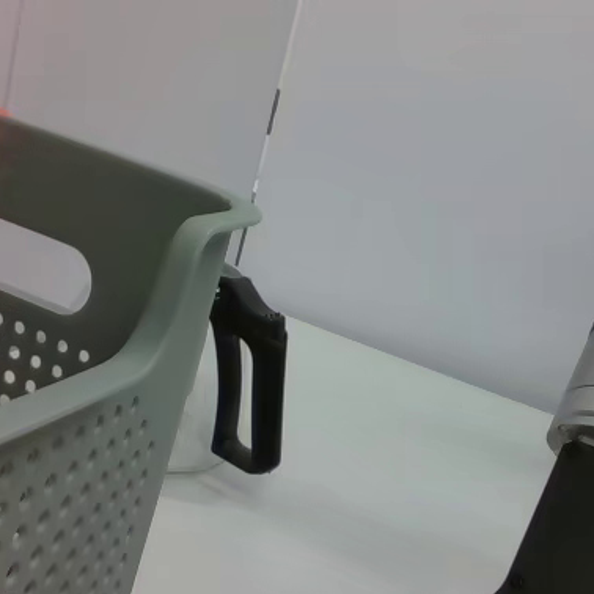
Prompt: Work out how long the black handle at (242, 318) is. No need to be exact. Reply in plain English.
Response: Taking its longest dimension, the black handle at (242, 318) measures about 11 centimeters.

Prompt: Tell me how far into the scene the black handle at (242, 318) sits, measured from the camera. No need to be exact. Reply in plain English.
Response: The distance from the camera to the black handle at (242, 318) is 51 centimeters.

